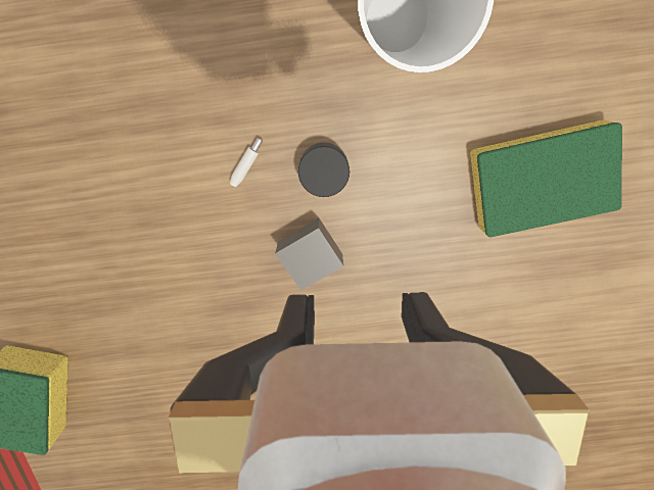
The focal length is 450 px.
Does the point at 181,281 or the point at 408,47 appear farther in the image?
the point at 181,281

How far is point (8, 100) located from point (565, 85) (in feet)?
1.477

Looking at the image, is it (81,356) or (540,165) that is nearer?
(540,165)

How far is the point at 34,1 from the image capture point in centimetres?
34.3

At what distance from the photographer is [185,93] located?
367 mm

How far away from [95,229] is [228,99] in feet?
0.555

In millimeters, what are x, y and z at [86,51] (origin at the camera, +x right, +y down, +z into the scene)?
(-188, -151, 355)

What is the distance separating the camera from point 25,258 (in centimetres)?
41.8

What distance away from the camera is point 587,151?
0.362m

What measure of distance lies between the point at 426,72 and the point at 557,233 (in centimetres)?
18.8

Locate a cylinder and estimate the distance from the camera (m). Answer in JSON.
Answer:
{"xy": [324, 169], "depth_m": 0.369}

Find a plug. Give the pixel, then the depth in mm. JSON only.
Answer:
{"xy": [245, 163], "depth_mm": 378}

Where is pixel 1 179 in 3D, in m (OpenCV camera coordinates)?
(-0.280, -0.057, 0.391)

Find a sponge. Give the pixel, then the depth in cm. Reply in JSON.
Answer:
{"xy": [549, 178], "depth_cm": 36.9}

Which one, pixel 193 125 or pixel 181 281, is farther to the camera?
pixel 181 281

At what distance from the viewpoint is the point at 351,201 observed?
401 millimetres

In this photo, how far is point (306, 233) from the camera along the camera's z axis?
1.266 feet

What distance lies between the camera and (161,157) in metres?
0.385

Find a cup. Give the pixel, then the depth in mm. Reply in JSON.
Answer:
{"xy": [423, 30], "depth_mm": 348}

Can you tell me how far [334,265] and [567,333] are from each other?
0.819 feet

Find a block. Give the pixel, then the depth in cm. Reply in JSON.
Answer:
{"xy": [310, 254], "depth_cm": 38.7}

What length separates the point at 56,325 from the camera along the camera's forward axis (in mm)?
443
